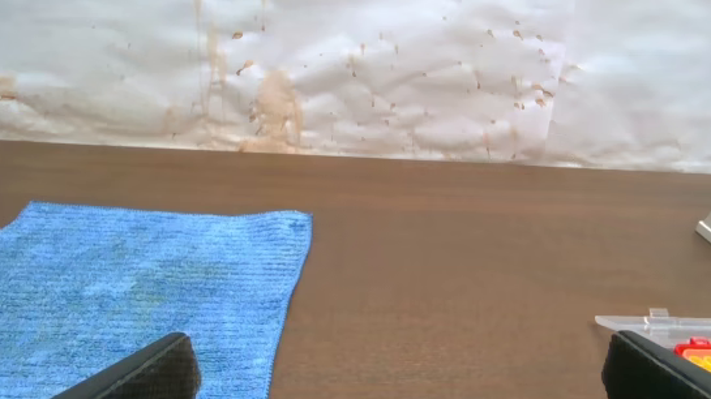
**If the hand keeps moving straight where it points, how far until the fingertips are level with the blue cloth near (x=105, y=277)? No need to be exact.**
Looks like 8 inches.

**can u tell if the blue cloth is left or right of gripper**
Hmm, left.

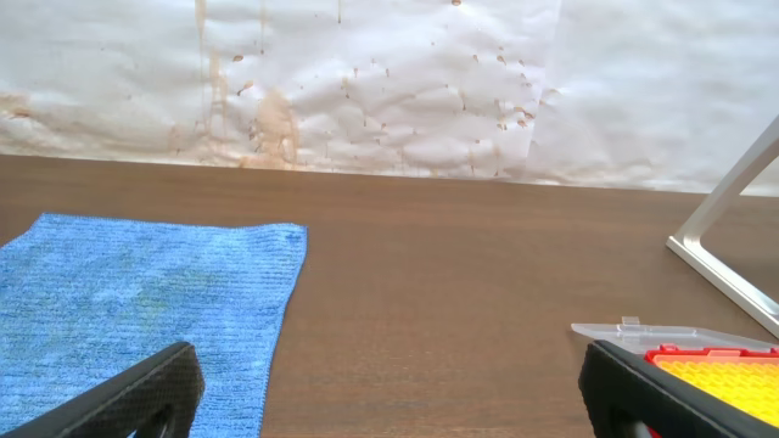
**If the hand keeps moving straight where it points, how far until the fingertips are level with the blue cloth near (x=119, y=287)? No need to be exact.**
Looks like 8 inches.

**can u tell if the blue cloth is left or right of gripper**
Hmm, left.

